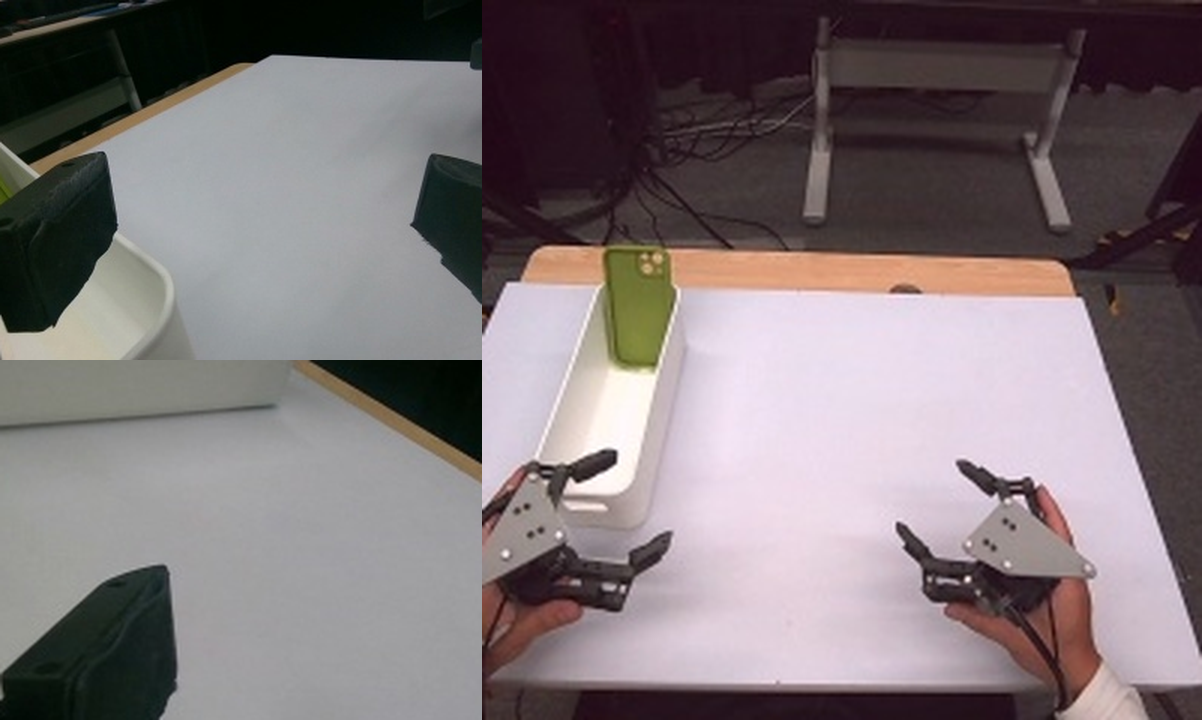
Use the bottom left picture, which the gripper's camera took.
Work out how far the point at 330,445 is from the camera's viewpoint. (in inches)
17.0

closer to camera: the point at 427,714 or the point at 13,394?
point at 427,714

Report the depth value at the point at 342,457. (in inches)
16.4

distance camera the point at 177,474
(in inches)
13.5

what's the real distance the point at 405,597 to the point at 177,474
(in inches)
6.3

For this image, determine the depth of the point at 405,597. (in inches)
11.3

